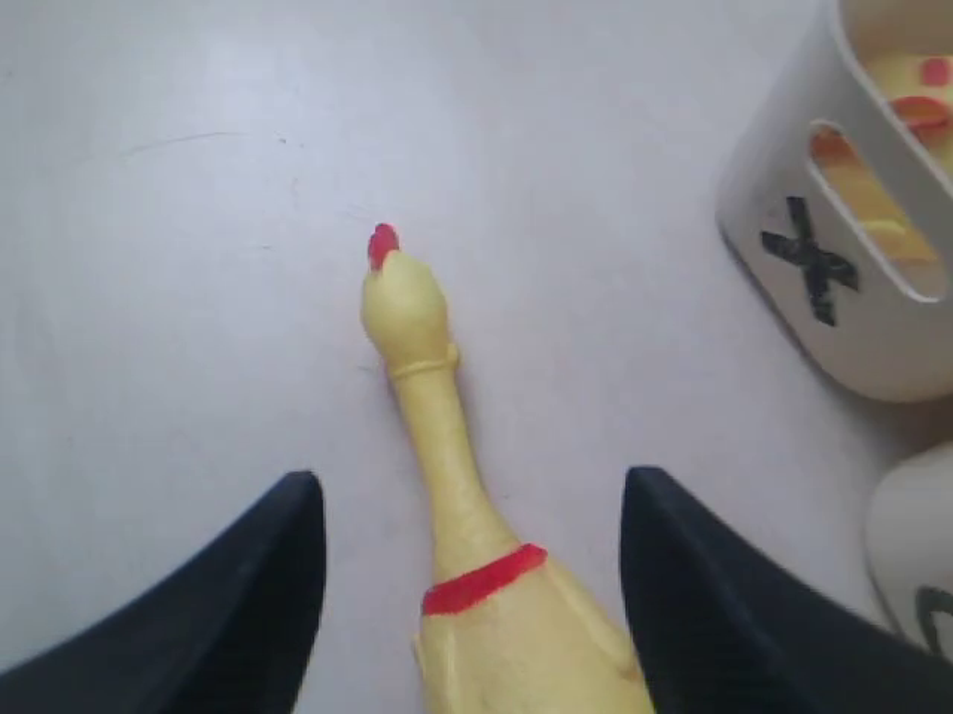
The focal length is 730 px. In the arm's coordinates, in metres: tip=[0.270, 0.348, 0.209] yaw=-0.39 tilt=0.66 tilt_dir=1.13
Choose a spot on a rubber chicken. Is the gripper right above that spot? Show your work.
Rubber chicken: at (514, 640)
Where the gripper would land: (443, 542)
Gap right in the image: about 0.027 m
Gap up in the image: about -0.033 m
Image right, in the arm's axes = (cos(yaw), sin(yaw)) = (cos(-0.39), sin(-0.39)) = (0.925, -0.380)
Image up, in the arm's axes = (-sin(yaw), cos(yaw)) = (0.380, 0.925)
Move = gap right * image right + gap up * image up = 0.027 * (0.925, -0.380) + (-0.033) * (0.380, 0.925) = (0.012, -0.041) m
Goal = tip + move = (0.270, 0.348) + (0.012, -0.041) = (0.282, 0.307) m
Length of the move = sqrt(0.012^2 + (-0.041)^2) = 0.043 m
Lined up (within 0.02 m)? 0.043 >= 0.02, so no
